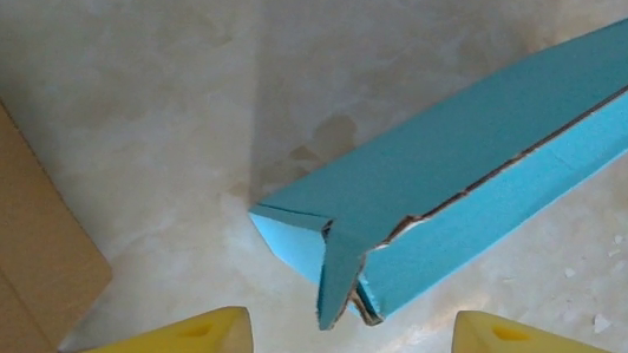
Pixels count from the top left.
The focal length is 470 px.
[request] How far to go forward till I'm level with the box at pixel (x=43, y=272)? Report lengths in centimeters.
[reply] approximately 8.3cm
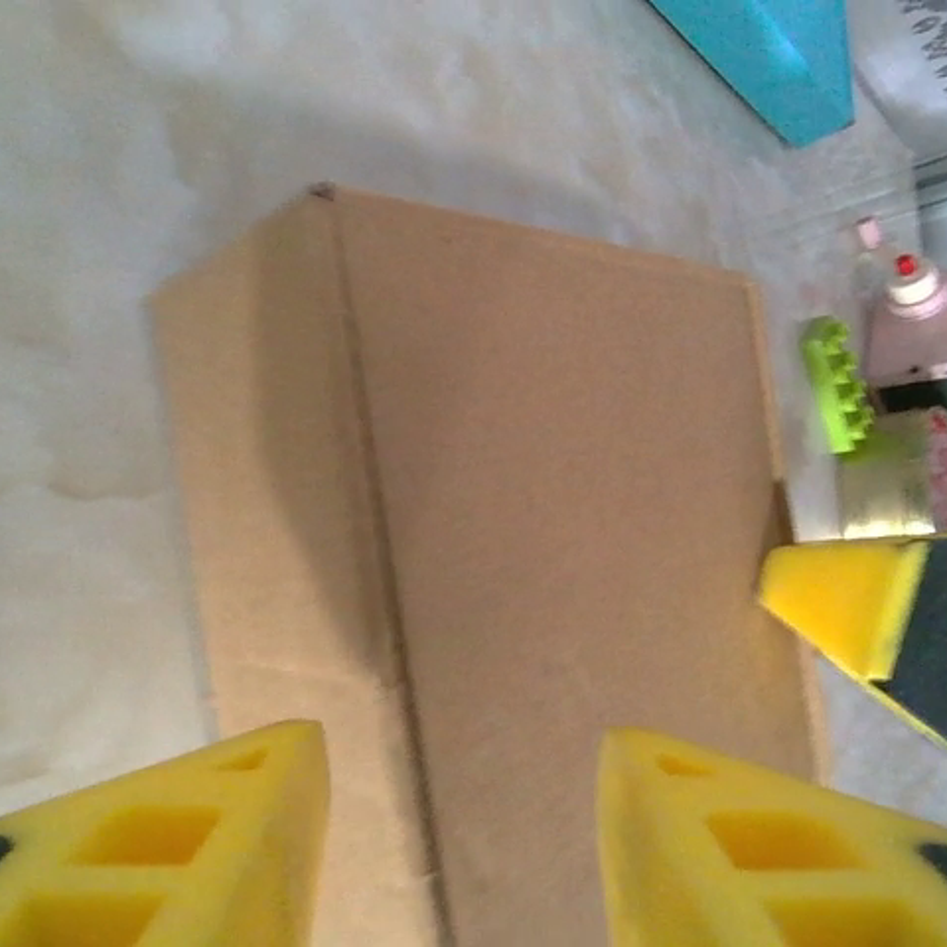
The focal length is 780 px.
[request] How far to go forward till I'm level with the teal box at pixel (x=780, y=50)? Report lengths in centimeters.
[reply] approximately 30.6cm
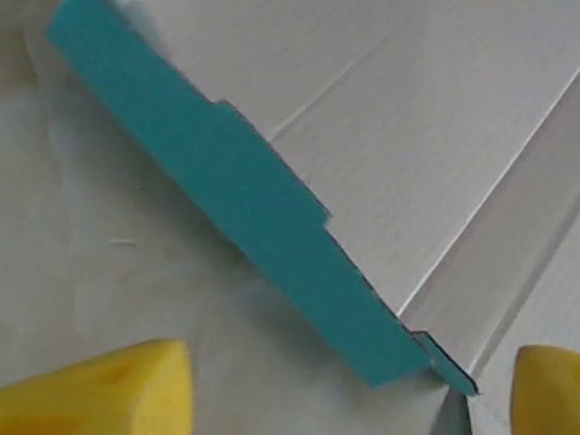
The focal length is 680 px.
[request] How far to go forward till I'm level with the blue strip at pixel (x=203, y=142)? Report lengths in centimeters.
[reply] approximately 7.8cm
